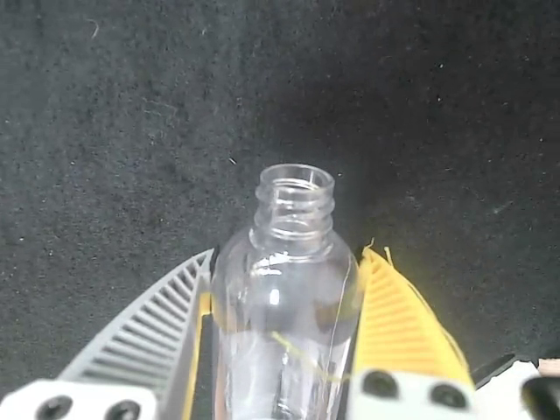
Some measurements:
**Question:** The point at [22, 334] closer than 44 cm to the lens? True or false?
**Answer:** True

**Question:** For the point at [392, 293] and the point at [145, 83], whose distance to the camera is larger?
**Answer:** The point at [145, 83]

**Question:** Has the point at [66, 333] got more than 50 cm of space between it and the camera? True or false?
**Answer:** False

